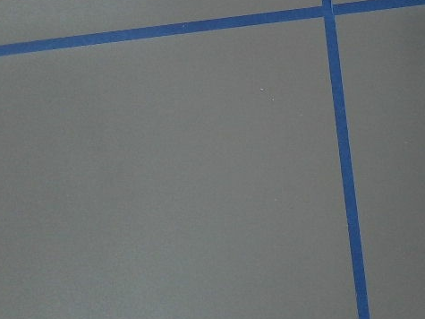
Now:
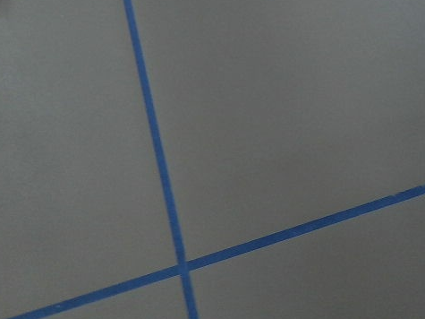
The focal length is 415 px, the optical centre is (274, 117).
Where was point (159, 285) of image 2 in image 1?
[299, 24]
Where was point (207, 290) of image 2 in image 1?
[352, 39]
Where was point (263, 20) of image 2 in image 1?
out of view
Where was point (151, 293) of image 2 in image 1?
[289, 31]
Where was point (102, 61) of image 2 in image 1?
out of view
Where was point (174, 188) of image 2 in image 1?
out of view
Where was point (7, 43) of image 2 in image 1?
out of view
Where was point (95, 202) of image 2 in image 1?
out of view
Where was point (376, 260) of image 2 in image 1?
out of view
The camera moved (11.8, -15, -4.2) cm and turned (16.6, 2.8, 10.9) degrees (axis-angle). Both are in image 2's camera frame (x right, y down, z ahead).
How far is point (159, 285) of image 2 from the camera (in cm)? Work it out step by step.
Match in image 1: (299, 24)
Lens distortion: small
Corrected for the turn = (299, 24) rotated by (-16.6, -2.8, -10.9) degrees = (272, 144)
Parallax in y = 144 − 285 = -141 px
Pixels from centre = 144 − 117 = 27 px
Depth = (focal length × move down − pixels from centre × move ahead) / parallax = (415 × (-15) − 27 × (-4.2)) / (-141) = (-6225 − (-113.4)) / (-141) = -6111.6 / (-141) = 43.3 cm
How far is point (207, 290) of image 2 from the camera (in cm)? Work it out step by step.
Match in image 1: (352, 39)
Lens distortion: small
Corrected for the turn = (352, 39) rotated by (-16.6, -2.8, -10.9) degrees = (326, 149)
Parallax in y = 149 − 290 = -141 px
Pixels from centre = 149 − 117 = 32 px
Depth = (focal length × move down − pixels from centre × move ahead) / parallax = (415 × (-15) − 32 × (-4.2)) / (-141) = (-6225 − (-134.4)) / (-141) = -6090.6 / (-141) = 43.2 cm
